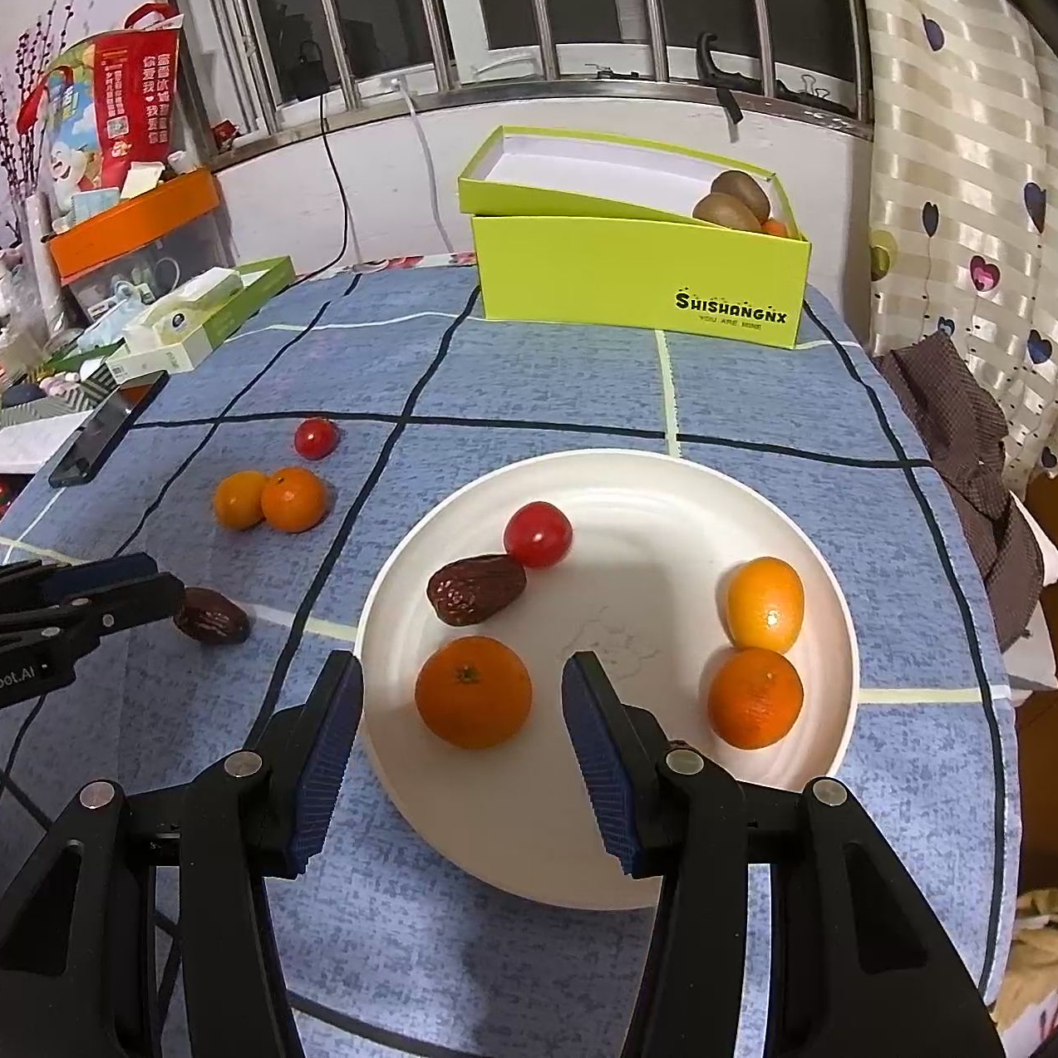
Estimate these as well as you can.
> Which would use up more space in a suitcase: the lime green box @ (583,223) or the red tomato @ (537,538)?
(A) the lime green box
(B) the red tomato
A
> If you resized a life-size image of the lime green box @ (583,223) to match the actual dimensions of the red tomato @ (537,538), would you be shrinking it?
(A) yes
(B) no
A
